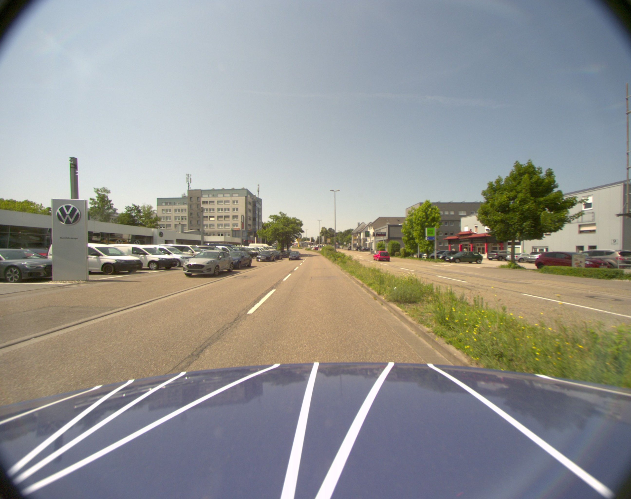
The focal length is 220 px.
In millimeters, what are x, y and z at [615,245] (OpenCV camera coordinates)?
(33908, -766, 25116)

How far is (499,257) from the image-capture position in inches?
1321

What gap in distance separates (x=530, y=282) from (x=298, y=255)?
85.4 feet

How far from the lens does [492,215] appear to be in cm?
1519

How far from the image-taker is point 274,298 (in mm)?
7787

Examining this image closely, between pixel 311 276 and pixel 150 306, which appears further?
pixel 311 276

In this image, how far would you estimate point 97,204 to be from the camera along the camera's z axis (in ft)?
206

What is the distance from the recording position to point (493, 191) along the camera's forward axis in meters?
16.8

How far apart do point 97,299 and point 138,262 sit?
287 inches

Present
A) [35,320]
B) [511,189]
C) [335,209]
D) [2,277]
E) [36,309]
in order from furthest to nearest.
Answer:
[335,209] → [511,189] → [2,277] → [36,309] → [35,320]

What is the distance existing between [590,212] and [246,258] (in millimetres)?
41140

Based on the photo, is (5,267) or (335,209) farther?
(335,209)

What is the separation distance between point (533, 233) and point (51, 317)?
884 inches

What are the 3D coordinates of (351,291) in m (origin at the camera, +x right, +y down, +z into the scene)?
(1.34, 1.52, 8.59)

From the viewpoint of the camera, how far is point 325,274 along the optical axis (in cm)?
1478

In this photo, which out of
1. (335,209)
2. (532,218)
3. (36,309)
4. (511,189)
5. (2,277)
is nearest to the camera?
(36,309)

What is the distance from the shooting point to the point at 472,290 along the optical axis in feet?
30.5

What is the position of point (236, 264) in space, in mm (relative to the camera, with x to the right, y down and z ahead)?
(-6299, 1014, 17518)

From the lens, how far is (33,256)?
1098 cm

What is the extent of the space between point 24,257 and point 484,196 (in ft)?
96.0

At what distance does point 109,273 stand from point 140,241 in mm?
23703

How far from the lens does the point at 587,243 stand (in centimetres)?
2762

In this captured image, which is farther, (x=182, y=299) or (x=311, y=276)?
(x=311, y=276)
